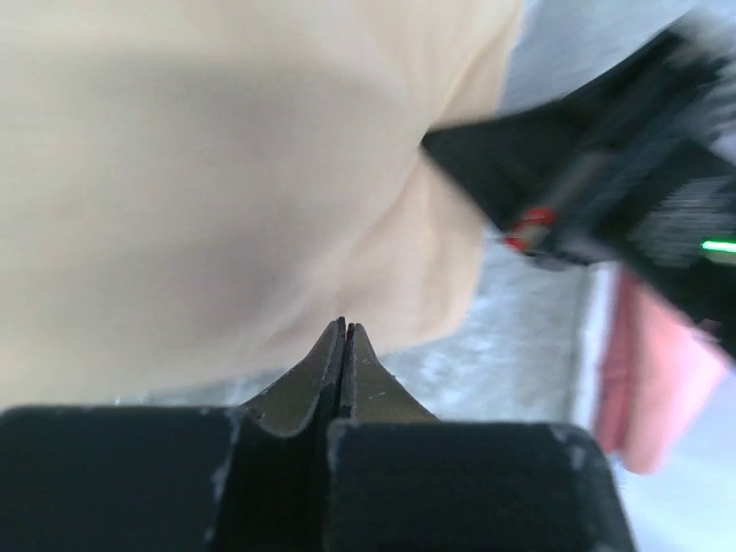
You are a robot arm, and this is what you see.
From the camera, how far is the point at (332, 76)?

21.2 cm

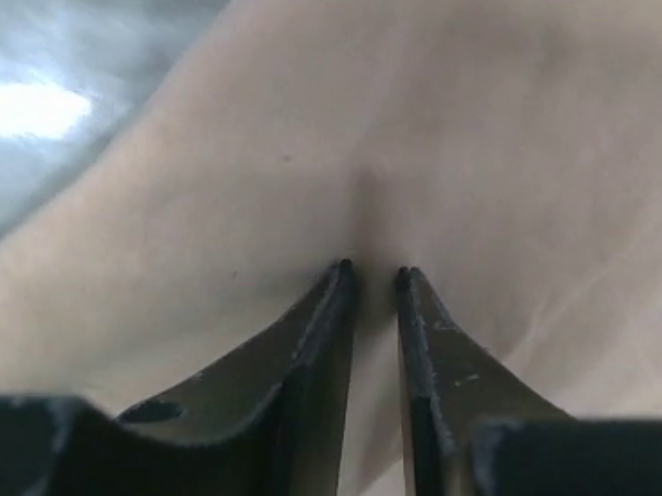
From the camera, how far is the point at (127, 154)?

13.3 cm

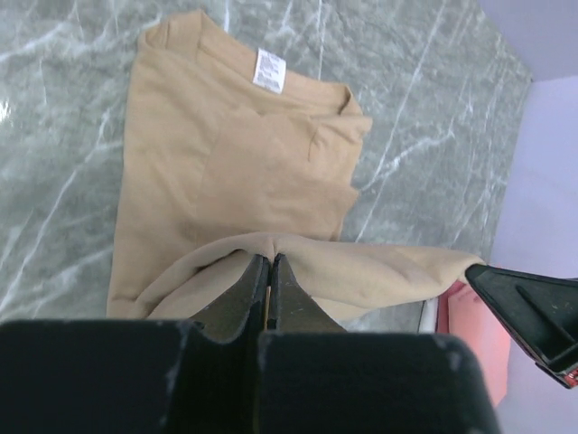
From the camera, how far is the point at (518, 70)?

64.6 cm

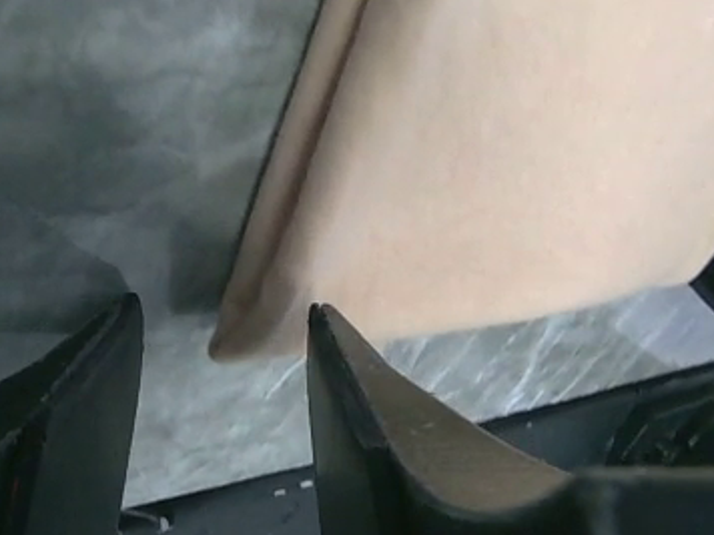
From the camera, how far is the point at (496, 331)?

26.6 cm

